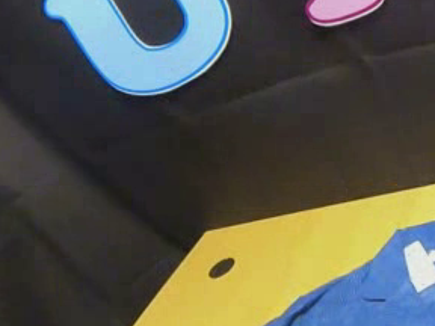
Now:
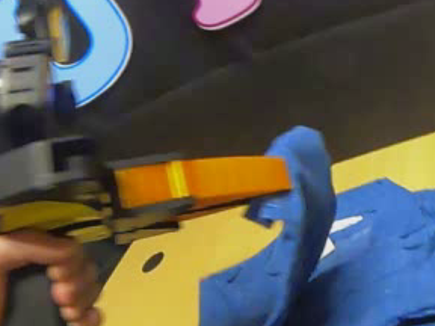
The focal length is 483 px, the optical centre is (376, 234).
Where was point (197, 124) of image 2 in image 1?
[290, 125]
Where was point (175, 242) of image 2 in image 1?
[249, 248]
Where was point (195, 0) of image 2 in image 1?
out of view
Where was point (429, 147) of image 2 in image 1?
out of view
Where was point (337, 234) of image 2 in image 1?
out of view
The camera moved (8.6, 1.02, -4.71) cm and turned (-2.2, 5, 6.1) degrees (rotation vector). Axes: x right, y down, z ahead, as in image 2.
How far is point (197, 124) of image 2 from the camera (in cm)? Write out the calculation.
Same point in image 1: (290, 125)
Lens distortion: too large to triangulate
Estimated depth ≈ 75.9 cm
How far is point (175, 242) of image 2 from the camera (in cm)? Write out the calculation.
Same point in image 1: (249, 248)
Lens distortion: too large to triangulate
Estimated depth ≈ 87.1 cm
